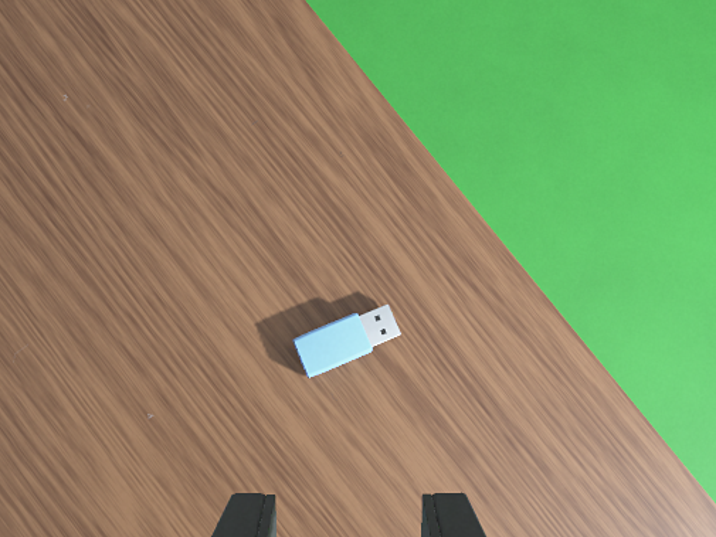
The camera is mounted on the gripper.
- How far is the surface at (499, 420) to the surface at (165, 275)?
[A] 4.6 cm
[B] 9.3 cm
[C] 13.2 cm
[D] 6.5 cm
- [C]
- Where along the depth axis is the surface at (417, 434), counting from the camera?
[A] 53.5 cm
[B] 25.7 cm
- [B]
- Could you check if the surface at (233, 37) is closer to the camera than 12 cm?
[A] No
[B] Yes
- [A]
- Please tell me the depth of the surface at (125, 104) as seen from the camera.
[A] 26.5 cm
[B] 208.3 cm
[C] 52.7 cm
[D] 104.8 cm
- [A]
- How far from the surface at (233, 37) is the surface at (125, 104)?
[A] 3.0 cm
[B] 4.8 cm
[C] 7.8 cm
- [B]
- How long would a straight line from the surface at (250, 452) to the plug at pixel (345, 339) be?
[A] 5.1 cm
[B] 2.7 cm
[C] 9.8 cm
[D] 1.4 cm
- [A]
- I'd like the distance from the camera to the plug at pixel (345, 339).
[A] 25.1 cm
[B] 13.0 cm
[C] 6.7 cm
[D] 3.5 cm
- [A]
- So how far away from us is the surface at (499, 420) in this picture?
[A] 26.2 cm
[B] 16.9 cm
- [A]
